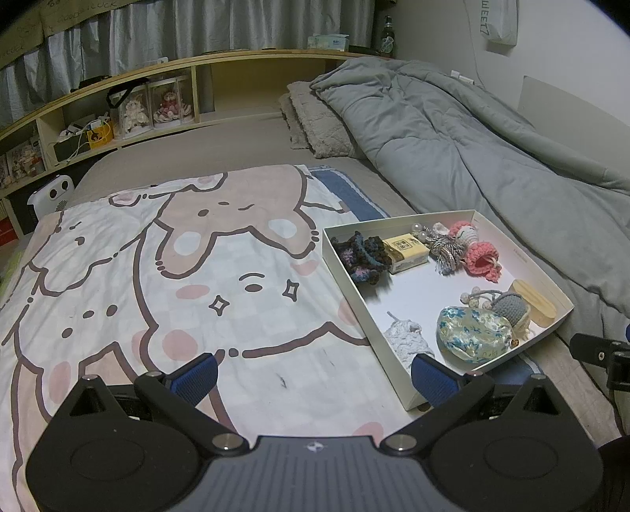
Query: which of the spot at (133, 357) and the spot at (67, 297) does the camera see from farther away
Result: spot at (67, 297)
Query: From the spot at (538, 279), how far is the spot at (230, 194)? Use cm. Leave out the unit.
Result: 61.3
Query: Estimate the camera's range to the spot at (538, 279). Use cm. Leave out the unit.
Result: 37.7
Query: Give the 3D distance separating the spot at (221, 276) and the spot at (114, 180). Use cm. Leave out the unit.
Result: 60.3
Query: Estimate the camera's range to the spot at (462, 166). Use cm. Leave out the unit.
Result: 54.2
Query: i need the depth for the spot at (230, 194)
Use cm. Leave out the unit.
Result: 58.6
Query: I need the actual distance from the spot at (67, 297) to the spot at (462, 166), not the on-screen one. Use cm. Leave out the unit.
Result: 79.8
